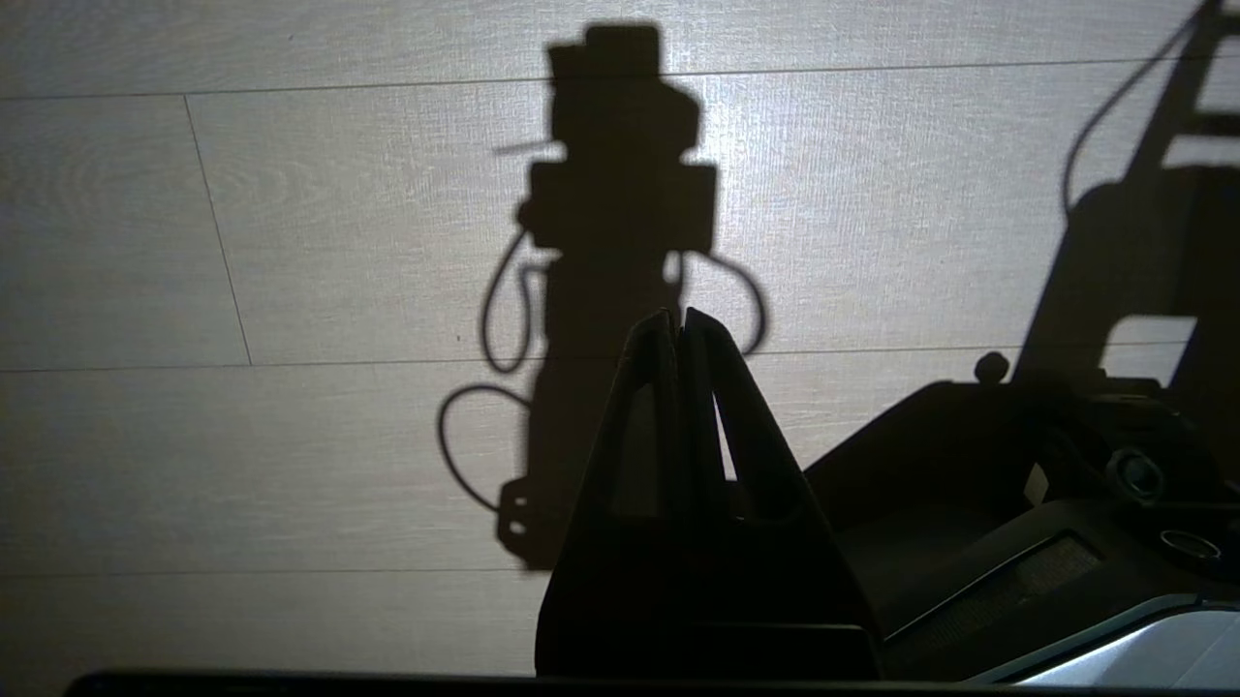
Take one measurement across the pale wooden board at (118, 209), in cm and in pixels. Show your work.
Physical span ≈ 20.0 cm
Opposite edges: (116, 99), (123, 365)
Span in the image = √((123 − 116)² + (365 − 99)²) = 266 px
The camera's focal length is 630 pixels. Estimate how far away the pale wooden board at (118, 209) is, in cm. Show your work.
Distance = focal length × physical span ÷ span in the image = 630 × 20.0 ÷ 266 = 47.4 cm
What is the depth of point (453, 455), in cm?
51.2
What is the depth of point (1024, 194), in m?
0.435
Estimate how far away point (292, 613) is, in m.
0.578
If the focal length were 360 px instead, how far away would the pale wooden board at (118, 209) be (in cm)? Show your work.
Distance = focal length × physical span ÷ span in the image = 360 × 20.0 ÷ 266 = 27.1 cm
